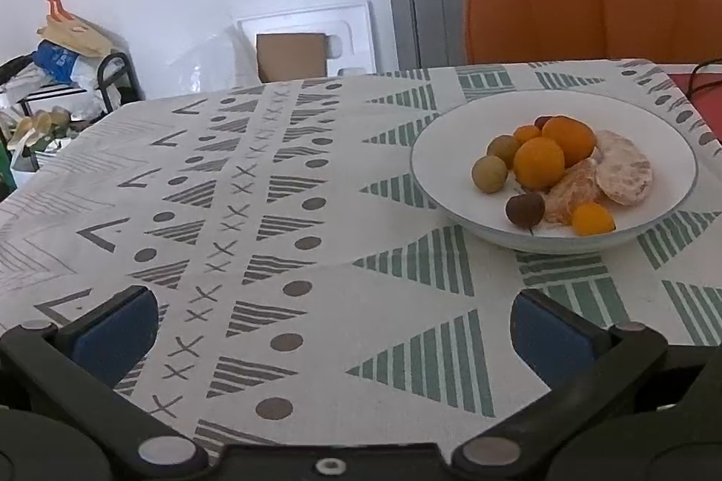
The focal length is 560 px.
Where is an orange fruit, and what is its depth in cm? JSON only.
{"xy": [539, 166], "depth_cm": 37.2}
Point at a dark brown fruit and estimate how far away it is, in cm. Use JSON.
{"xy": [527, 209], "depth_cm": 34.5}
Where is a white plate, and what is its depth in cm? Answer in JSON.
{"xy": [445, 156], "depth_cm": 41.3}
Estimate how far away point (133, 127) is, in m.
0.64
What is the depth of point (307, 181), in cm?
45.3
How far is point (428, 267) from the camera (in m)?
0.34
